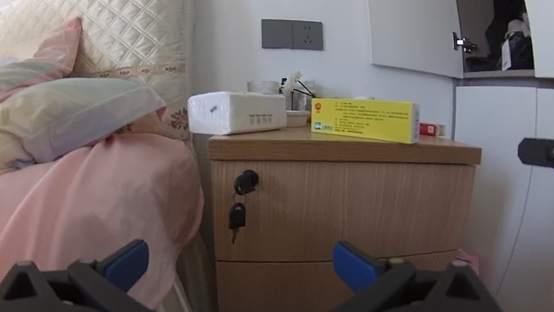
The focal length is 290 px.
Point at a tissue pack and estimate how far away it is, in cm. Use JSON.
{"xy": [235, 111], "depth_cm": 37.5}
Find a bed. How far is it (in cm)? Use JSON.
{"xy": [52, 197], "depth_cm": 20.0}
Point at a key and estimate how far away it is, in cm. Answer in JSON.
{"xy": [238, 217], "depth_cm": 33.8}
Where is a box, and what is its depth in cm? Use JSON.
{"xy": [364, 121], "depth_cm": 35.9}
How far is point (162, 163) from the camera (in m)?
0.44
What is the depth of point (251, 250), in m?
0.38
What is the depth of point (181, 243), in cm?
45.1
